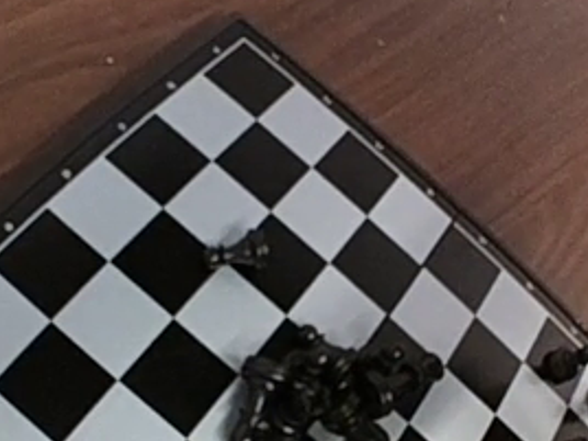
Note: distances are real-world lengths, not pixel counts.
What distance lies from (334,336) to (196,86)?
12.2cm

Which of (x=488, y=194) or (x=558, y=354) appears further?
(x=488, y=194)

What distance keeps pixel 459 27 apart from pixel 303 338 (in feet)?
0.80

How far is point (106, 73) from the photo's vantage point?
12.64 inches

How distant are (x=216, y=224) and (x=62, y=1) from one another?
0.14 metres

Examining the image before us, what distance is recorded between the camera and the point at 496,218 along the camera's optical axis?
37.2cm

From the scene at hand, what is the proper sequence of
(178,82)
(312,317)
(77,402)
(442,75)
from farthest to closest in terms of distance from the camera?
(442,75) → (178,82) → (312,317) → (77,402)

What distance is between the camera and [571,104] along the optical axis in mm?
443

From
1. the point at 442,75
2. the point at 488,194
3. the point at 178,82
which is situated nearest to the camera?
the point at 178,82

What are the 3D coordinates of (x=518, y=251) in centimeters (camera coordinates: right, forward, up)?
(11.5, 36.8, -1.4)

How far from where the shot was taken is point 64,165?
0.904 ft

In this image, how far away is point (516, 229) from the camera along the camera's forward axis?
0.37m

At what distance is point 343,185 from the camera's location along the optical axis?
1.053 ft

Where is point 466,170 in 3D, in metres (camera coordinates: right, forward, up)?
(0.089, 0.379, 0.027)

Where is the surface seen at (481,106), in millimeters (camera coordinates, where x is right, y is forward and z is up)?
(104, 405, 66)

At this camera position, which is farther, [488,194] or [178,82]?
[488,194]

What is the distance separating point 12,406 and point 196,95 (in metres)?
0.15

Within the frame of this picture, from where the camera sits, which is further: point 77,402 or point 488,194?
point 488,194

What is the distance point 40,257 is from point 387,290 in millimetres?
140

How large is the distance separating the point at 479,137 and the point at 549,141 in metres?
0.05

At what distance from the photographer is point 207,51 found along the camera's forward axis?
12.87 inches

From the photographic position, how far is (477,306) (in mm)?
321

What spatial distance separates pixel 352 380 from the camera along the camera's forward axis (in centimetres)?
27.1
